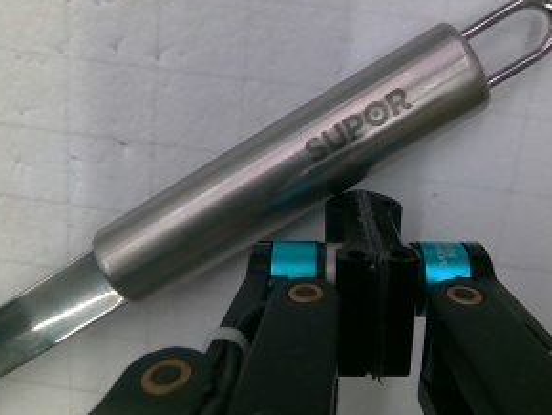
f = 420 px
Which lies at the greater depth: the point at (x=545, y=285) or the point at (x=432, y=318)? The point at (x=545, y=285).
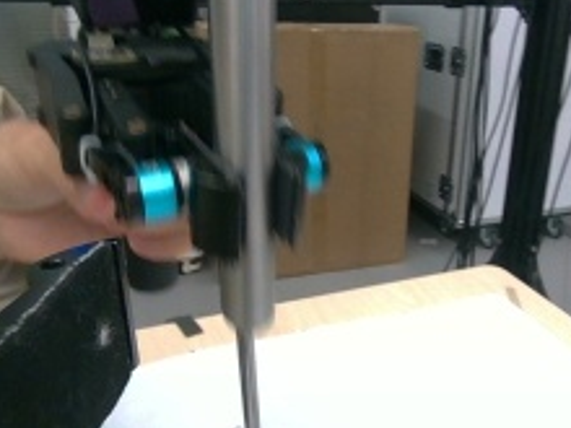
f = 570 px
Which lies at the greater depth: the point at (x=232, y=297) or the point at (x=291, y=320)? The point at (x=291, y=320).
